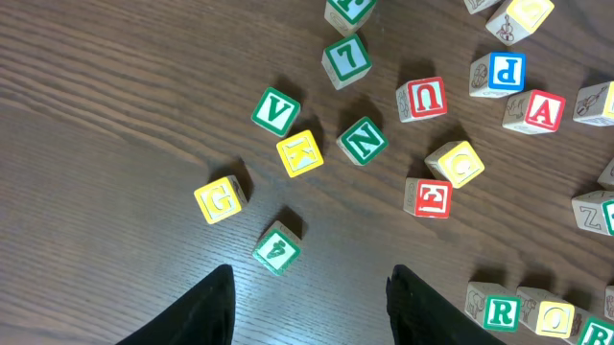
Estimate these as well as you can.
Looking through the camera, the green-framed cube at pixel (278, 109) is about 24.8 cm away.
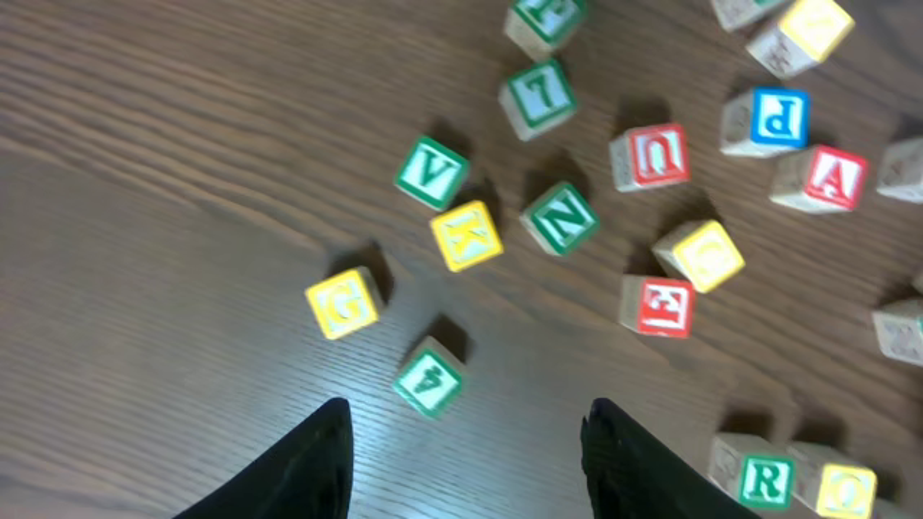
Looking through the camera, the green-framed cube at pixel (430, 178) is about 24.9 cm away.
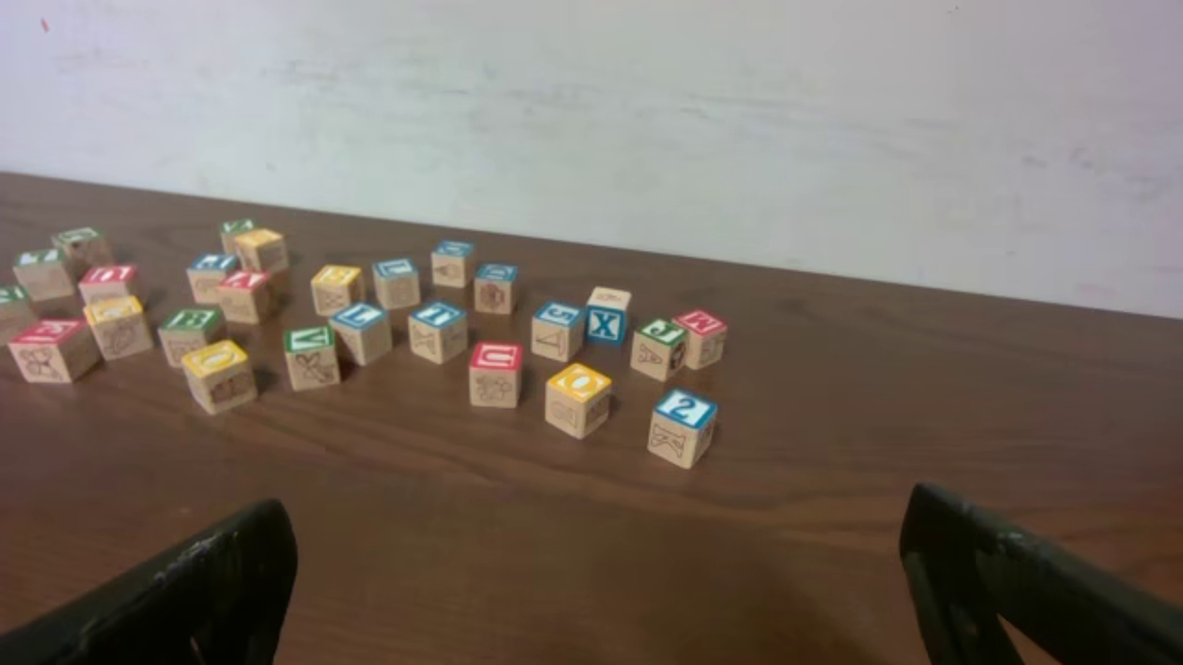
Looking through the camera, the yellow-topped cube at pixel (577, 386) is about 36.3 cm away.
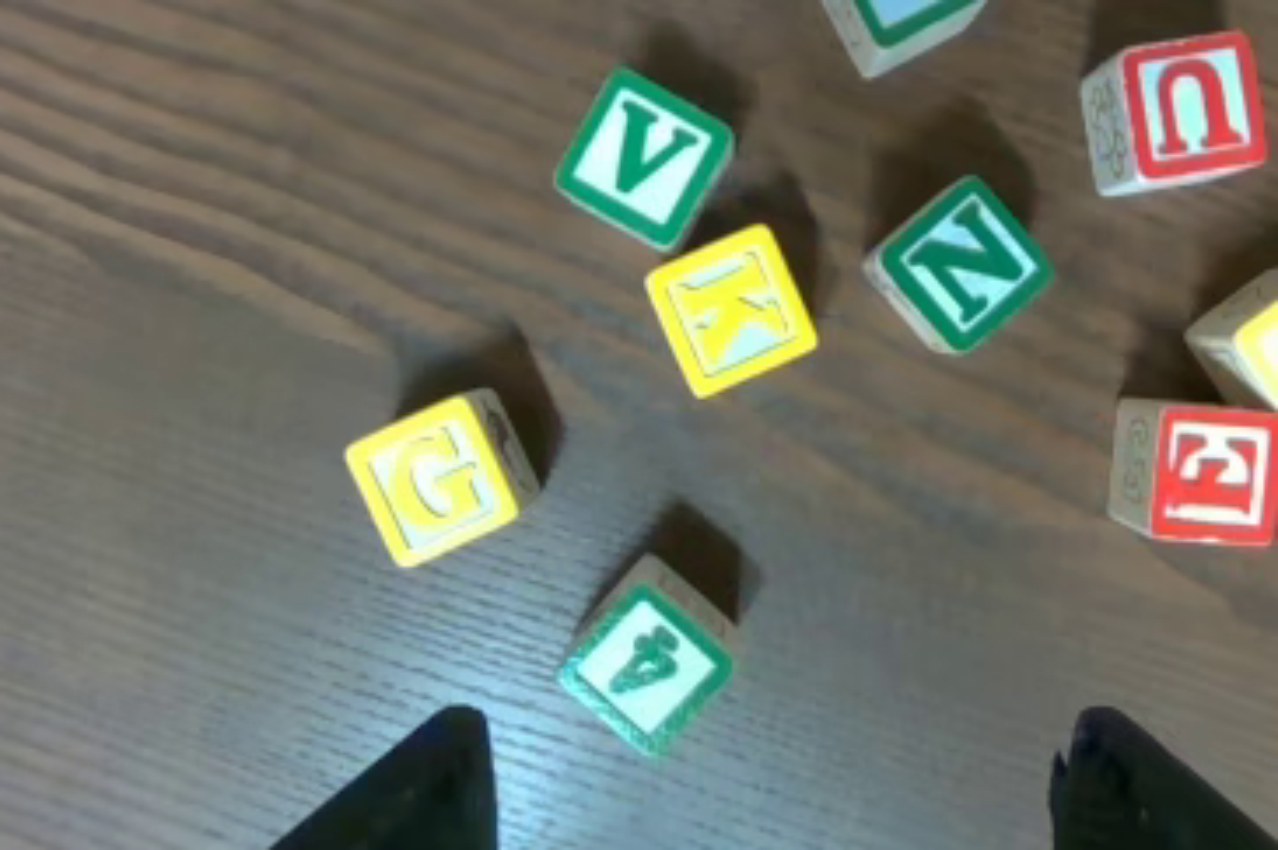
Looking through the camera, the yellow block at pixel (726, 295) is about 25.0 cm away.
